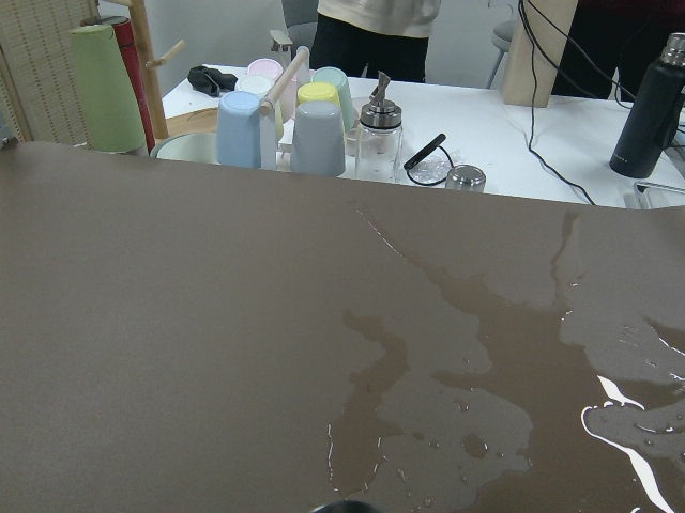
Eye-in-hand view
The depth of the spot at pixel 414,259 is 0.48 meters.
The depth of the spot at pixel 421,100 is 1.10 meters.
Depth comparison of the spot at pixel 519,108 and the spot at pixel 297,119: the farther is the spot at pixel 519,108.
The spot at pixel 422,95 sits 1.12 meters from the camera.
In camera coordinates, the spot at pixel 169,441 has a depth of 0.32 meters.
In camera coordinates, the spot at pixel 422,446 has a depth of 0.33 meters.
